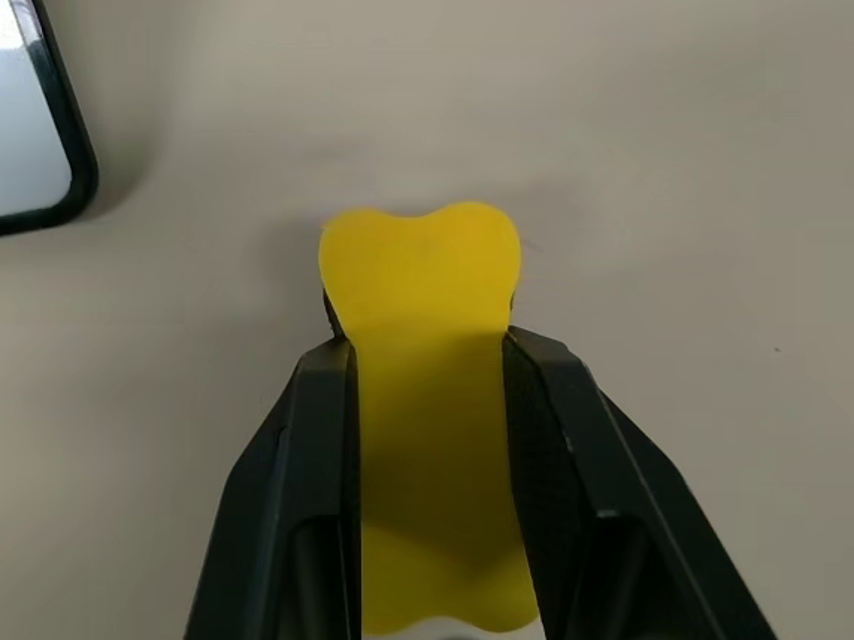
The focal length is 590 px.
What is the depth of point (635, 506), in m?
0.061
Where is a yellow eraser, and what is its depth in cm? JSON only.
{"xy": [424, 315], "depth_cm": 9.3}
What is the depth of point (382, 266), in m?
0.095
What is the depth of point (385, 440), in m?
0.088
